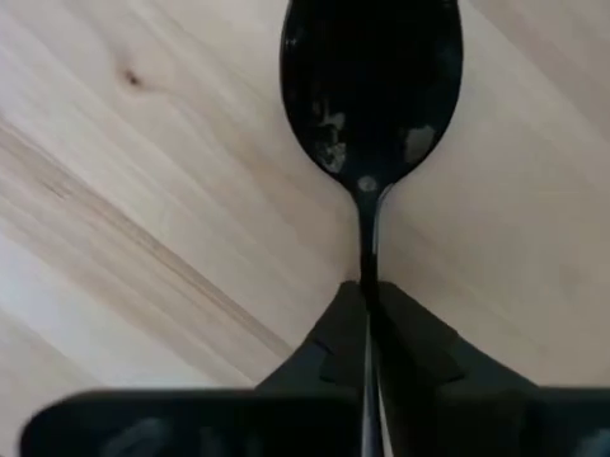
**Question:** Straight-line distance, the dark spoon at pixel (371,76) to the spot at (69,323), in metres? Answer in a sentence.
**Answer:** The dark spoon at pixel (371,76) and the spot at (69,323) sit about 0.097 metres from each other.

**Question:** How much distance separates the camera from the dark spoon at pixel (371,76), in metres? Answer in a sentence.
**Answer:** Looking through the camera, the dark spoon at pixel (371,76) is about 0.083 metres away.

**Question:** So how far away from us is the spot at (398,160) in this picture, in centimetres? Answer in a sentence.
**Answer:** The spot at (398,160) has a depth from the camera of 8.6 centimetres.

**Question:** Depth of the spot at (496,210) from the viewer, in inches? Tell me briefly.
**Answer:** The depth of the spot at (496,210) is 3.6 inches.

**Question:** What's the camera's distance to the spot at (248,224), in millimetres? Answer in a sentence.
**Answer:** Relative to the camera, the spot at (248,224) sits at a depth of 99 millimetres.

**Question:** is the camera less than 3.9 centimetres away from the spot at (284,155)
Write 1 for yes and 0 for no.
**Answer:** 0

